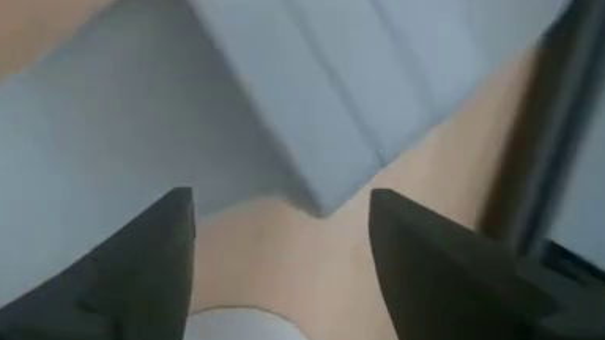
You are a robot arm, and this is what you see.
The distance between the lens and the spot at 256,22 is 145 mm.
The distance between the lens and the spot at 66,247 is 177 mm.
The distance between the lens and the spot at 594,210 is 275 mm.
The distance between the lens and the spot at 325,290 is 248 mm.
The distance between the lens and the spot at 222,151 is 185 mm.
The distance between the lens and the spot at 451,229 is 90 mm.
